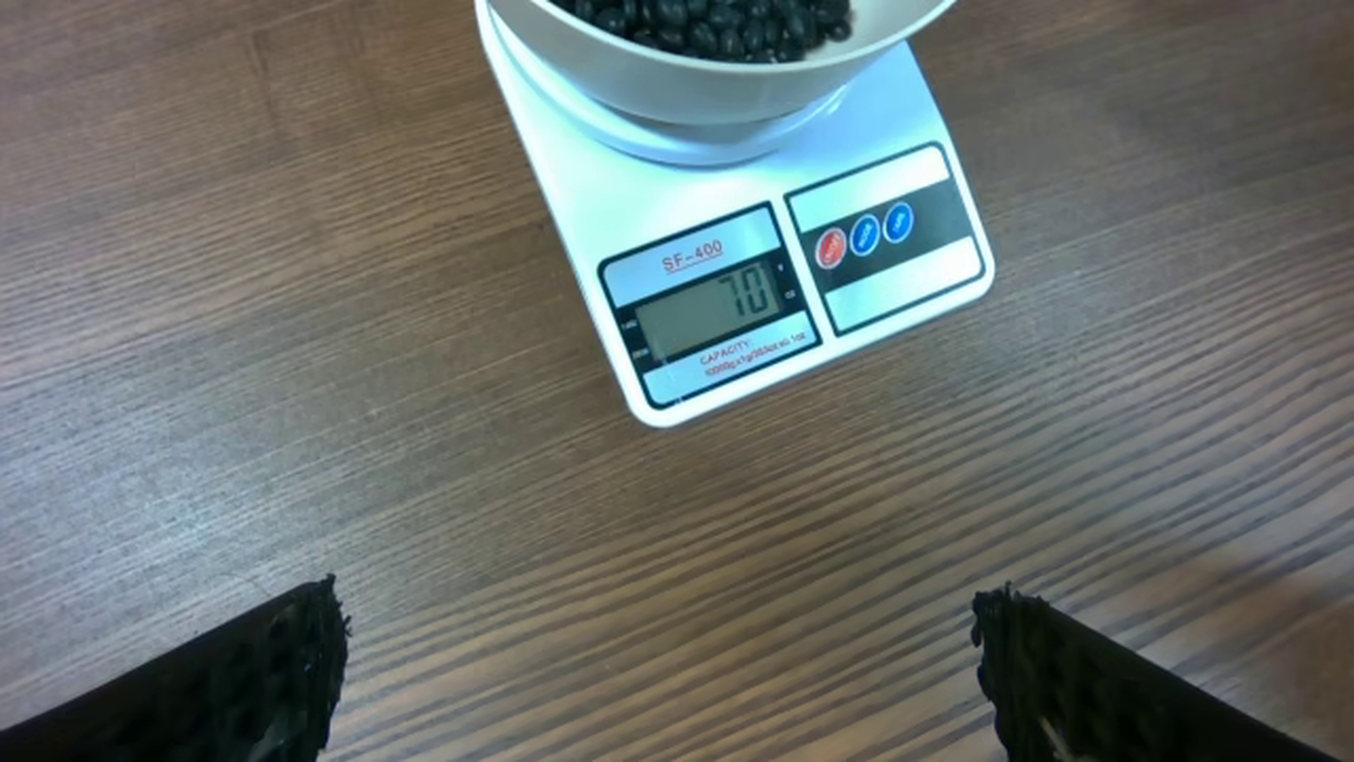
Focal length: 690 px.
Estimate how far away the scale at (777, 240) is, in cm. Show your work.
Physical span: about 15.0 cm
Opposite edges: (555, 221), (921, 76)
Span in the image = sqrt((921 - 555)^2 + (221 - 76)^2) = 394 px
Distance from the camera = focal length * physical span / span in the image = 690 * 15.0 / 394 = 26.3 cm
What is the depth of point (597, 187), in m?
0.238
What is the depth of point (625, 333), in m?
0.237
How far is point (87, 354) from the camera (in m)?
0.231
